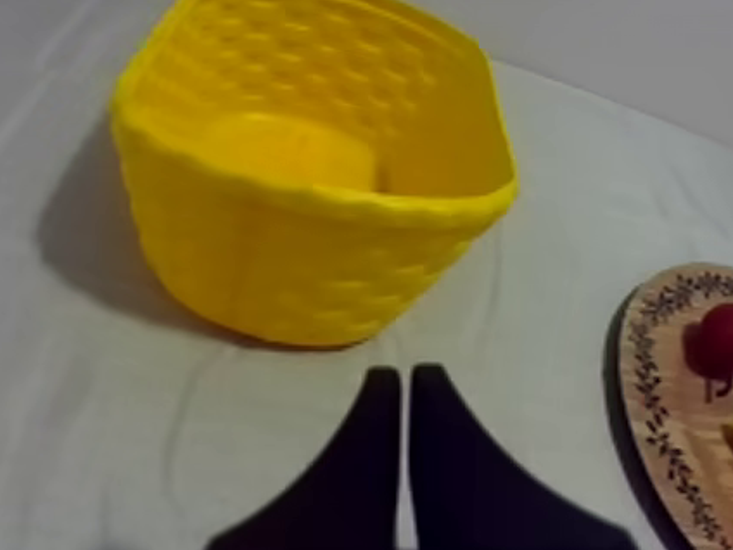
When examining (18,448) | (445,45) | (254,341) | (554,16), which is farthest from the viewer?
(554,16)

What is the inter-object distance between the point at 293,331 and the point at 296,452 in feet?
0.205

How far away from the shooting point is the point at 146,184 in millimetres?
287

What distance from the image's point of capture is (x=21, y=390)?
0.294 metres

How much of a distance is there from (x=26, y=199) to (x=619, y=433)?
15.46 inches

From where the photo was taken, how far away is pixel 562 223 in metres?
0.517

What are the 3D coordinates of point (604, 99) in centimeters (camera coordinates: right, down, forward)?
(26.9, -20.0, 70.8)

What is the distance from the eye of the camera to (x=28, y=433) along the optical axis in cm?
27.9

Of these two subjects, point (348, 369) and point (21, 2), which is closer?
point (348, 369)

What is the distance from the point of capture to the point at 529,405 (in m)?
0.376

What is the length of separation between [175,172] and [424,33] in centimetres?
24.2

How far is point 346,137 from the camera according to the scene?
19.09 inches

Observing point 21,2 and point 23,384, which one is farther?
point 21,2

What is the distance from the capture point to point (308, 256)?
0.295 metres

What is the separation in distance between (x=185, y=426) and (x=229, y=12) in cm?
27.1

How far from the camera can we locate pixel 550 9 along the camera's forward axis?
641 millimetres

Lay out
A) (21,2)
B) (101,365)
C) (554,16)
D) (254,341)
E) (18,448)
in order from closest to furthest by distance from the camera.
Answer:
(18,448), (101,365), (254,341), (21,2), (554,16)

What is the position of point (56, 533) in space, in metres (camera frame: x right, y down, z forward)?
(-0.134, 0.111, 0.249)

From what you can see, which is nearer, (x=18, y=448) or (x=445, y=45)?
(x=18, y=448)

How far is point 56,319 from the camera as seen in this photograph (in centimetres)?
32.9

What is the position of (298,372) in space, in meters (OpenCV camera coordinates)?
(-0.036, 0.051, 0.350)

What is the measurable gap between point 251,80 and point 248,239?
0.712 feet

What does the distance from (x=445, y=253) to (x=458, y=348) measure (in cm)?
9.9
